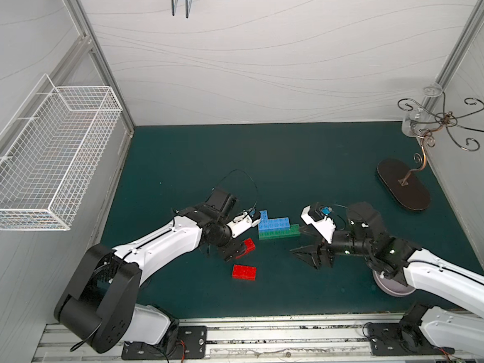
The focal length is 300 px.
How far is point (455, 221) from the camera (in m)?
0.99
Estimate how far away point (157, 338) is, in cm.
62.0
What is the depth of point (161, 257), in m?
0.52
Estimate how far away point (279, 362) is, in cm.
73.2
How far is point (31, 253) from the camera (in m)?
0.73
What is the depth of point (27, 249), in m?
0.72
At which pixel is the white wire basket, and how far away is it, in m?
(37, 174), 0.696 m
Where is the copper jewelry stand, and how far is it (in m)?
(411, 187), 1.035 m
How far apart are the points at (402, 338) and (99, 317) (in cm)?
62.5
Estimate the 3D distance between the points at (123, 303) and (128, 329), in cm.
7.0
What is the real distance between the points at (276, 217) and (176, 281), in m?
0.34
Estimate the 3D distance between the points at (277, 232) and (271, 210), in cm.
6.7
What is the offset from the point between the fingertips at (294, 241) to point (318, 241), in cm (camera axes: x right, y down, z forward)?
4.7, -2.0, -7.4
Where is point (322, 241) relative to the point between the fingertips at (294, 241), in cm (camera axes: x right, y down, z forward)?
5.6, -2.3, -7.6
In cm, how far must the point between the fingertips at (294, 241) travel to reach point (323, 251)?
10.6
